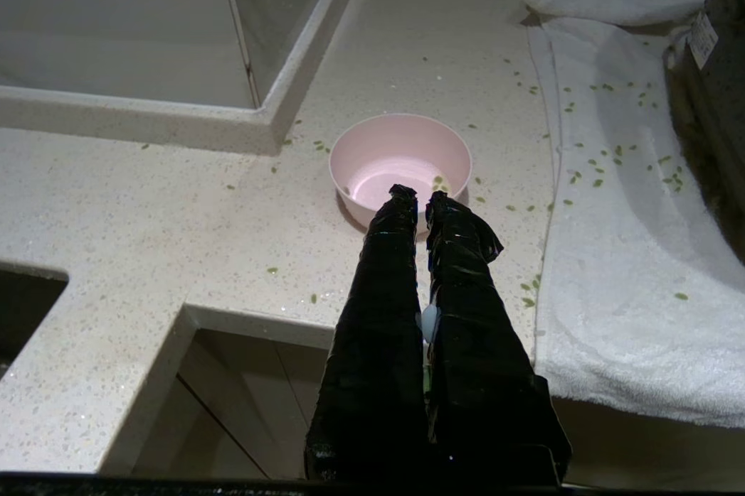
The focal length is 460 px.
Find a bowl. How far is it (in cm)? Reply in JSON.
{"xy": [400, 161], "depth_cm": 45.7}
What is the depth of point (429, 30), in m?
0.62
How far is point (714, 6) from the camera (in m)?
0.41
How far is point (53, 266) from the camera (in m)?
0.39
